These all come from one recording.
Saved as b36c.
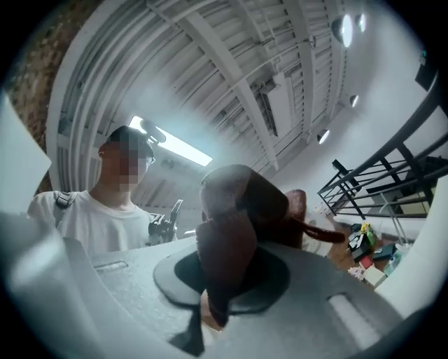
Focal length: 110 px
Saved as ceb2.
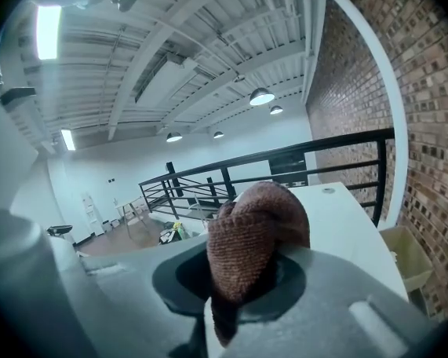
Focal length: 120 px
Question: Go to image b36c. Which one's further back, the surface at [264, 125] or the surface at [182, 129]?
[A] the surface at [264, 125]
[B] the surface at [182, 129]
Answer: [A]

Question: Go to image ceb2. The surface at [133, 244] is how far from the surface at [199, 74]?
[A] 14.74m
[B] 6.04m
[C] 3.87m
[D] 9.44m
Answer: [C]

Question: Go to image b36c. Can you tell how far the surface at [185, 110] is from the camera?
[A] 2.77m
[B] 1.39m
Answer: [B]

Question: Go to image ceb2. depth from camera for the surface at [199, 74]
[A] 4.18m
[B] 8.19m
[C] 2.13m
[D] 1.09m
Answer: [C]

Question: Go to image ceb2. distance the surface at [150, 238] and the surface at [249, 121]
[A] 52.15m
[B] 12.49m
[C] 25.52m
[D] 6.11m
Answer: [D]

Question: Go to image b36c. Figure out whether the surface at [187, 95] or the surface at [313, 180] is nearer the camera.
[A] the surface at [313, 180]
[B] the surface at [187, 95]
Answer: [B]

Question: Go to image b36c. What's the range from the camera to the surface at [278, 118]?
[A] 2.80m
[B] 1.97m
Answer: [B]

